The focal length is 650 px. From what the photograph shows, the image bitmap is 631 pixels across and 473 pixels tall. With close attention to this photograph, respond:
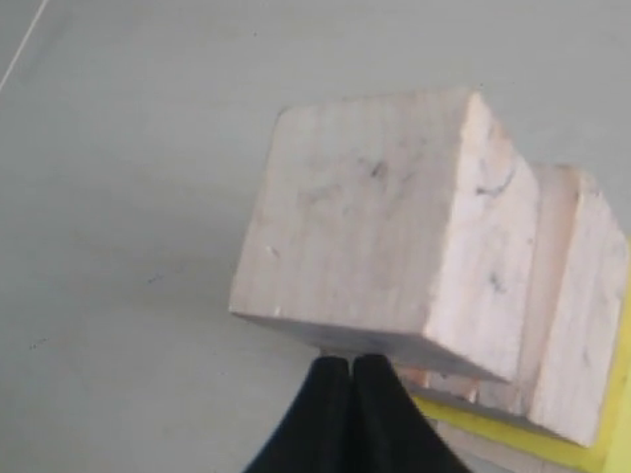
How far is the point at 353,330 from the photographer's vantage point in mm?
103

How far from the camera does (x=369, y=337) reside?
4.22 inches

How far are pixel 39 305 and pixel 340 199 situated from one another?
19.70 inches

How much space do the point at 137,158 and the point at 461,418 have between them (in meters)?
0.440

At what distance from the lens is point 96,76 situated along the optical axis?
0.646 meters

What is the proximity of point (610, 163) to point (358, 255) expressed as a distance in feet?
0.875

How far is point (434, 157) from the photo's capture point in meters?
0.103

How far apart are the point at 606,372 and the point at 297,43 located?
399 millimetres

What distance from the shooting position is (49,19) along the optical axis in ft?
2.457

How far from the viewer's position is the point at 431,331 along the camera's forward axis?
0.096m

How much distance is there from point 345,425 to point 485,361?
0.031 metres

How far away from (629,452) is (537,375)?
7.1 cm

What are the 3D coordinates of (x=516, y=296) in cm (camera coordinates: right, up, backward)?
(3.8, -1.1, -12.1)

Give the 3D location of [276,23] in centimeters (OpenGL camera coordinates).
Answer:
(-3.1, 17.2, -52.5)

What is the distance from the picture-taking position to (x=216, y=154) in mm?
502

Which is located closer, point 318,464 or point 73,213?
point 318,464

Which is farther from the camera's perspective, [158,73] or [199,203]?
[158,73]

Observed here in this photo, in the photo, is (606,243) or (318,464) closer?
(318,464)

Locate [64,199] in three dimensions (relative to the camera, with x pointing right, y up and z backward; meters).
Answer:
(-0.222, 0.033, -0.592)

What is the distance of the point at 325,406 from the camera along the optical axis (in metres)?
0.096

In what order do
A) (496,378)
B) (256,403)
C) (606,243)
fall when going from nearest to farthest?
1. (496,378)
2. (606,243)
3. (256,403)

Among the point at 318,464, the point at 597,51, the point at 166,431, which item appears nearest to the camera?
the point at 318,464

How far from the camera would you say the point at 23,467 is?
48.5 centimetres
